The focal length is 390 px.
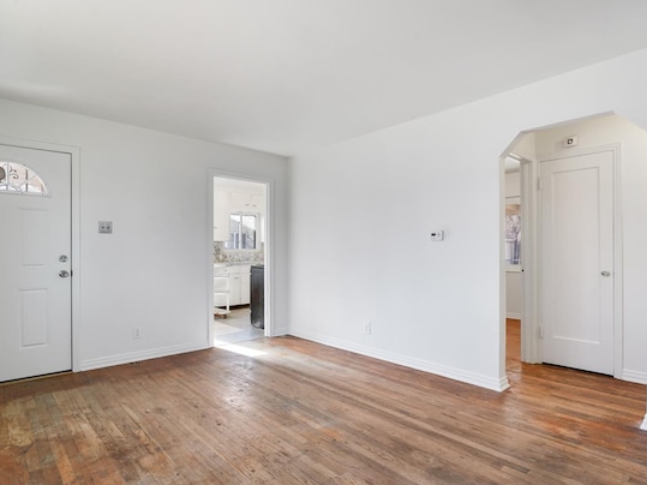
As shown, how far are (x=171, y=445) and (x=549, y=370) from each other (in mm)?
3385

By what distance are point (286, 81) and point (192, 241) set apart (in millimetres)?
2384

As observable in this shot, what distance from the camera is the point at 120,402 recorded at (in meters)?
3.09

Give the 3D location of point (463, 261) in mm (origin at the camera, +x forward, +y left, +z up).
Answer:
(3455, -1256, -166)

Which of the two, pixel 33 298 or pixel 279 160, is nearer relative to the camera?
pixel 33 298

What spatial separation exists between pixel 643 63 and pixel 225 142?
13.1 feet

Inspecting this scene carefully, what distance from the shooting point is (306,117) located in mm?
3832

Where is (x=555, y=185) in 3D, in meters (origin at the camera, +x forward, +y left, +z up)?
(3.85, -2.32, 0.57)

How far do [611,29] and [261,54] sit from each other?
2.12 metres

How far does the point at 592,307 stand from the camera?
11.8 feet

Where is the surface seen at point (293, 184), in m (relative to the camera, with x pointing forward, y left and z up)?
(5.47, 0.41, 0.81)

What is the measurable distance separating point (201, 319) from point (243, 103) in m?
2.57

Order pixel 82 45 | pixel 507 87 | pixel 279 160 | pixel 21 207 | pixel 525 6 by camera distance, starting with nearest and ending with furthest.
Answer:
1. pixel 525 6
2. pixel 82 45
3. pixel 507 87
4. pixel 21 207
5. pixel 279 160

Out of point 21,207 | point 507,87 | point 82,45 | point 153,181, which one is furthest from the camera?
point 153,181

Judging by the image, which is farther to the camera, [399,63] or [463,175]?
[463,175]

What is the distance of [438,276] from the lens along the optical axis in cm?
367

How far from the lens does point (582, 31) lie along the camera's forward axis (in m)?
2.28

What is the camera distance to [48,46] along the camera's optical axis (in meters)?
2.54

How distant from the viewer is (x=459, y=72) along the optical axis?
283 cm

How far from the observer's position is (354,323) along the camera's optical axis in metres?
4.57

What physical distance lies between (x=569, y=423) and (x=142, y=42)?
3.70 m

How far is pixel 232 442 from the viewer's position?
2.43m

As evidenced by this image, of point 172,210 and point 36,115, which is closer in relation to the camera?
point 36,115
